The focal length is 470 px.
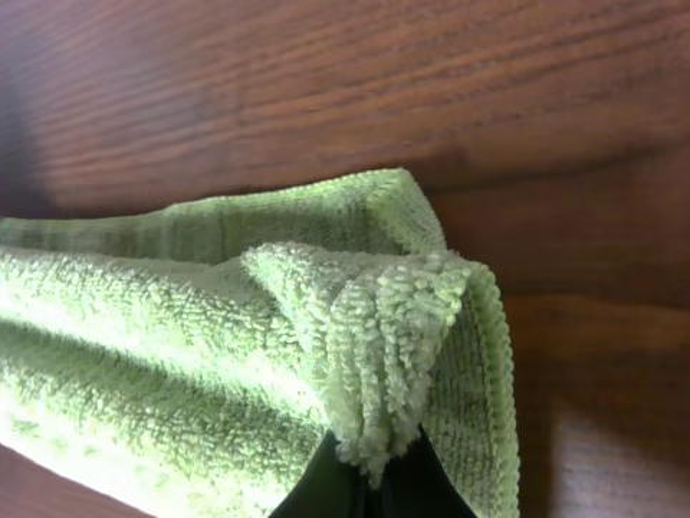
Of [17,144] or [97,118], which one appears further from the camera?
[17,144]

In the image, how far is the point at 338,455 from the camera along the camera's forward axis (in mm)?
67

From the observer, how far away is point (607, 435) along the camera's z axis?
106 millimetres

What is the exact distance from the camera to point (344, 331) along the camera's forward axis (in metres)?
0.085

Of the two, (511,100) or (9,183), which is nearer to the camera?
(511,100)

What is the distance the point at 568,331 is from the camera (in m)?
0.112

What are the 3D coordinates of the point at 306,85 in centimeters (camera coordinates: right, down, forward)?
(-1.3, -6.1, 16.5)

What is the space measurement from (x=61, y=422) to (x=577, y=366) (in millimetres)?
162

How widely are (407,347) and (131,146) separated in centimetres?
18.7

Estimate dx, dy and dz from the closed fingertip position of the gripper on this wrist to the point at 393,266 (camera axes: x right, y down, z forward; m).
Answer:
(0.004, -0.033, 0.000)

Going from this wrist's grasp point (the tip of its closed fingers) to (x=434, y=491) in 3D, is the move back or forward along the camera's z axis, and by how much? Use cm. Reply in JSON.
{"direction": "back", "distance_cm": 3.7}

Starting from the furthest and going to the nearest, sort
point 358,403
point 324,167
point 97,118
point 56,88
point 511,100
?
point 56,88, point 97,118, point 324,167, point 511,100, point 358,403

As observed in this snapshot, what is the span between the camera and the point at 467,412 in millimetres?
110

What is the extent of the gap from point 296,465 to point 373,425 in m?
0.049

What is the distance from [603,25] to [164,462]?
170 millimetres

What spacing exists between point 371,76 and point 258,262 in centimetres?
7.2

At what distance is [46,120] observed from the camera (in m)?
0.264

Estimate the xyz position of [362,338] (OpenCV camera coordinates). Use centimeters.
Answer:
(0.3, 1.4, 8.4)

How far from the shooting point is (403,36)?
0.479 ft

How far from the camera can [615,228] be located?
0.356 feet

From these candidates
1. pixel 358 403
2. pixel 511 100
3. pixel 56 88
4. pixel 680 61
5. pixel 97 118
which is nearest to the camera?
pixel 358 403

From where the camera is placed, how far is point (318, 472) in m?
0.063

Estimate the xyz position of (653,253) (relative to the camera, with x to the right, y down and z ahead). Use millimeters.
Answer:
(72, -1, 104)

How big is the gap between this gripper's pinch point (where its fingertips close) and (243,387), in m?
0.048

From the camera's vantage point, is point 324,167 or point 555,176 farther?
point 324,167

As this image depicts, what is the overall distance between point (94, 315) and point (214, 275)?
0.159ft

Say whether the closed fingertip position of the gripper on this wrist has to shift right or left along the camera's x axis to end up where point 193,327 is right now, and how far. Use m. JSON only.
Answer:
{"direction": "left", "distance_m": 0.048}
